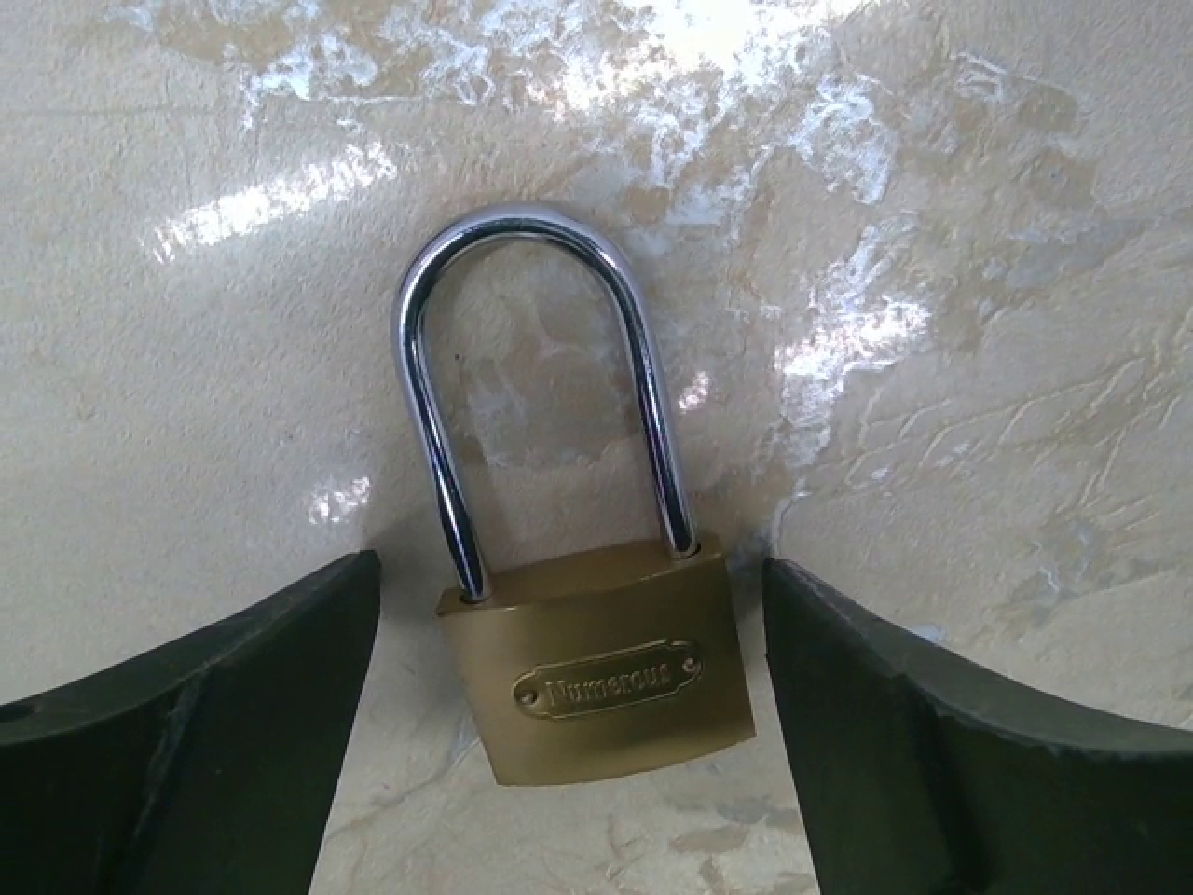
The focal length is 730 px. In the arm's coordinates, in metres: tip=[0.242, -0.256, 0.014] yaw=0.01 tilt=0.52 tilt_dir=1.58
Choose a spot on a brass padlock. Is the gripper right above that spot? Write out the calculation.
Brass padlock: pixel (599, 657)
Spot straight below the gripper: (568, 573)
Offset right in the image ≈ 0.006 m
Offset up in the image ≈ -0.013 m
Image right, in the arm's axes = (cos(yaw), sin(yaw)) = (cos(0.01), sin(0.01)) = (1.000, 0.010)
Image up, in the arm's axes = (-sin(yaw), cos(yaw)) = (-0.010, 1.000)
Move = offset right × image right + offset up × image up = 0.006 × (1.000, 0.010) + (-0.013) × (-0.010, 1.000) = (0.006, -0.013) m
Target = tip + move = (0.242, -0.256) + (0.006, -0.013) = (0.248, -0.269) m
Distance to move = √(0.006² + (-0.013)²) = 0.014 m
Lined up (within 0.02 m)? 0.014 < 0.02, so yes
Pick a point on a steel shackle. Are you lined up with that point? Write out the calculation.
Steel shackle: pixel (519, 219)
Spot straight below the gripper: (568, 573)
Offset right in the image ≈ -0.008 m
Offset up in the image ≈ 0.068 m
Image right, in the arm's axes = (cos(yaw), sin(yaw)) = (cos(0.01), sin(0.01)) = (1.000, 0.010)
Image up, in the arm's axes = (-sin(yaw), cos(yaw)) = (-0.010, 1.000)
Move = offset right × image right + offset up × image up = -0.008 × (1.000, 0.010) + 0.068 × (-0.010, 1.000) = (-0.009, 0.068) m
Target = tip + move = (0.242, -0.256) + (-0.009, 0.068) = (0.233, -0.188) m
Distance to move = √((-0.009)² + 0.068²) = 0.069 m
Lined up (within 0.02 m)? 0.069 ≥ 0.02, so no
